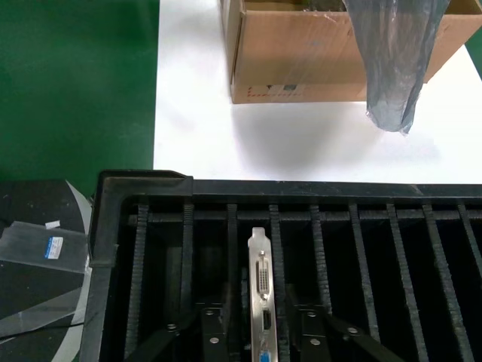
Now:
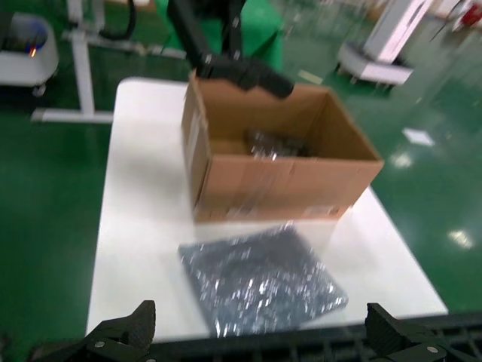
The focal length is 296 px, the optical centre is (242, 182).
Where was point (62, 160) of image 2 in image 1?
[118, 39]
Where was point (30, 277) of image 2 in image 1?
[106, 151]
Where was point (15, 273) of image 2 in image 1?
[93, 147]
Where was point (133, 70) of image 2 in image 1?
out of view
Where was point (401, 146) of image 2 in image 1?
out of view
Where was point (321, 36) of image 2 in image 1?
out of view
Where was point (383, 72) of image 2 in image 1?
out of view
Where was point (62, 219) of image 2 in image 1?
[125, 99]
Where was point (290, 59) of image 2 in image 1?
out of view
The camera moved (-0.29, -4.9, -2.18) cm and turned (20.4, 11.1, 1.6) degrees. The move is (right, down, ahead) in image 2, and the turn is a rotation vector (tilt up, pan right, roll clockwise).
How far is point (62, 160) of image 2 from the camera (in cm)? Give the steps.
In image 1: (118, 39)
Lens distortion: small
Corrected for the turn = (118, 39) rotated by (-20.4, -11.1, -1.6) degrees = (58, 151)
Parallax in y = 151 - 160 = -9 px, too small to triangulate
Depth ≈ 144.6 cm
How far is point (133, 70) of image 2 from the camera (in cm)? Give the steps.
In image 1: out of view, so can't triangulate
Depth ≈ 213.8 cm
